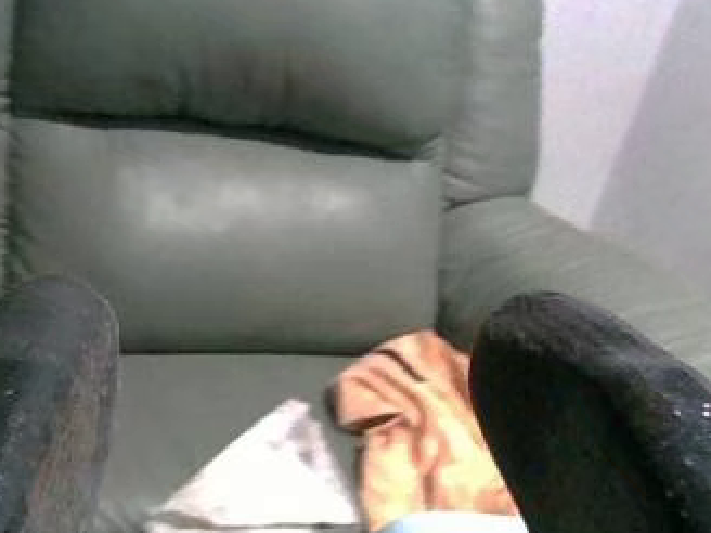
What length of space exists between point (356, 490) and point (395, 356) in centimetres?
19.4

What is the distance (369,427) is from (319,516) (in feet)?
0.420

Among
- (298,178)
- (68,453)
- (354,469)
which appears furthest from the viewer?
(298,178)

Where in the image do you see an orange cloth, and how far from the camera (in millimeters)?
(415, 427), 879 millimeters

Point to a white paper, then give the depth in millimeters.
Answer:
[252,488], 775 millimeters

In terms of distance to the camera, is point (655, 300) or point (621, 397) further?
point (655, 300)

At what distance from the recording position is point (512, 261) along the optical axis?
106.8 cm

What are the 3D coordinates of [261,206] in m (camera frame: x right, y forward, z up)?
(-0.106, 0.988, 0.067)

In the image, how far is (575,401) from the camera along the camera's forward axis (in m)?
0.083

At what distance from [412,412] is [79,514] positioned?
2.700 feet

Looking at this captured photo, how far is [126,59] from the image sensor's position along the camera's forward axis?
2.994 feet

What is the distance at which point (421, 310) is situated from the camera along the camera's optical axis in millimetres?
1089

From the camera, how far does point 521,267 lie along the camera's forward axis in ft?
3.453

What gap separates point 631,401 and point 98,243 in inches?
34.99

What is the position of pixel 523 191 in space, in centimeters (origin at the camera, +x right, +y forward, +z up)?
(22.1, 121.4, 10.0)

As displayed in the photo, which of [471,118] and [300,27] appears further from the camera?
[471,118]

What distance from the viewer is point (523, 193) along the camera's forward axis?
3.984ft

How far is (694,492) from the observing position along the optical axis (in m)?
0.067

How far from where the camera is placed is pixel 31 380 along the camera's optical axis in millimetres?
71
